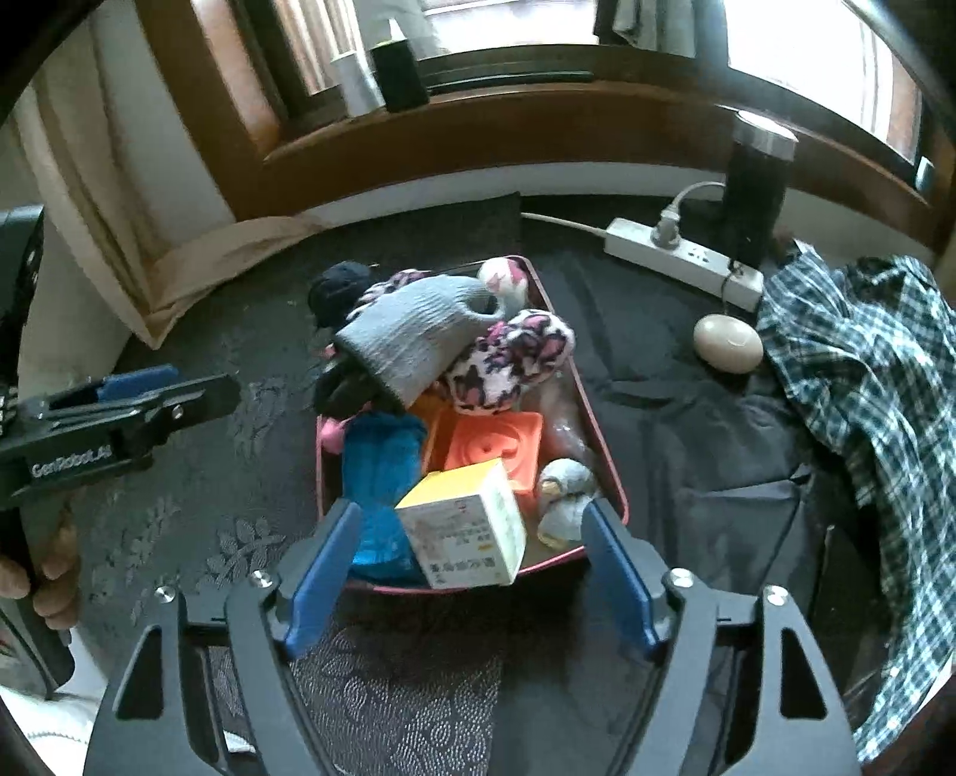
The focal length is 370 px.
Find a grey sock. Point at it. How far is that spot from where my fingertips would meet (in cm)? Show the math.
Where the fingertips would meet: pixel (473, 508), depth: about 12.9 cm
Grey sock: pixel (413, 332), depth: about 18.4 cm
Forward = object depth - fingertip depth = 18.4 - 12.9 = 5.5 cm
Right of the fingertips: about -3.0 cm
Down from the fingertips: about -7.5 cm
Straight-line distance = sqrt(forward^2 + right^2 + down^2) = sqrt(5.5^2 + (-3.0)^2 + (-7.5)^2) = 9.8 cm
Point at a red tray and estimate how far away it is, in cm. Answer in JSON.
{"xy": [327, 462], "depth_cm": 22.9}
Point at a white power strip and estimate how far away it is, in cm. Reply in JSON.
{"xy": [695, 265], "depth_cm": 30.6}
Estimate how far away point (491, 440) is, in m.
0.214
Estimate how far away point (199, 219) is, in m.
0.465
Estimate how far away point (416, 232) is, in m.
0.452
